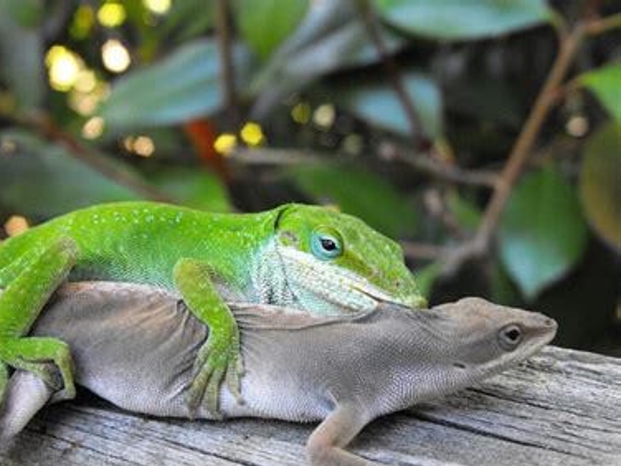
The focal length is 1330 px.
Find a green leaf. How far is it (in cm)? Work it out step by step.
Location: (170, 90)
Opposite edges: (104, 118), (246, 55)
Span in pixels = sqrt((246 - 104)^2 + (118 - 55)^2) = 155 px
True span: about 3.5 cm
Distance = focal length * true span / span in pixels = 1330 * 3.5 / 155 = 30.0 cm
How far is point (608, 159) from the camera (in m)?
0.277
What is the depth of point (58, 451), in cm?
17.7
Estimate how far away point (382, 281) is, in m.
0.181
